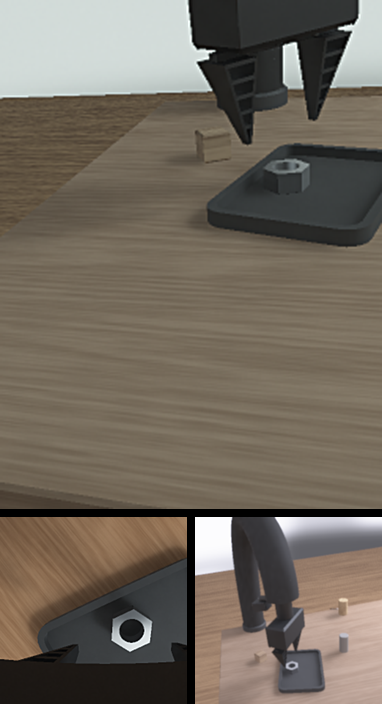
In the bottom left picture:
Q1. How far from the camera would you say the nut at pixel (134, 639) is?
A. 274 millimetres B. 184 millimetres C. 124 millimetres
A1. B

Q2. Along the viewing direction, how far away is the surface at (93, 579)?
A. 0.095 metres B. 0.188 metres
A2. B

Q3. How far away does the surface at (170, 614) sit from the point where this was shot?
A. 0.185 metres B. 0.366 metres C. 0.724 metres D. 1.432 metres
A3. A

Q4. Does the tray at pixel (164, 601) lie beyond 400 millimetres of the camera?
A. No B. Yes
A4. A

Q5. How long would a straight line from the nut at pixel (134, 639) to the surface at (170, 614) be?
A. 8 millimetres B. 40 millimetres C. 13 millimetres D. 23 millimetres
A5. B

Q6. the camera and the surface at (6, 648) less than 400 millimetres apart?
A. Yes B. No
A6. A

